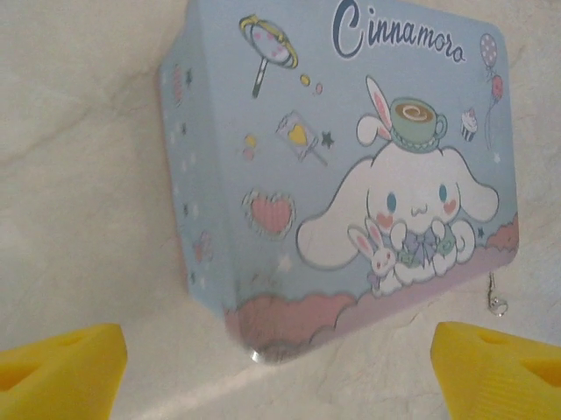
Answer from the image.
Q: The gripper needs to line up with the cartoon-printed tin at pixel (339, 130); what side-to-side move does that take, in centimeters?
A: right 2.3 centimeters
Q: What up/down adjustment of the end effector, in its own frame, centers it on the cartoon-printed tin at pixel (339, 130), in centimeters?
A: up 4.4 centimeters
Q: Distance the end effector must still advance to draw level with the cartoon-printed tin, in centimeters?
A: approx. 5.8 centimeters
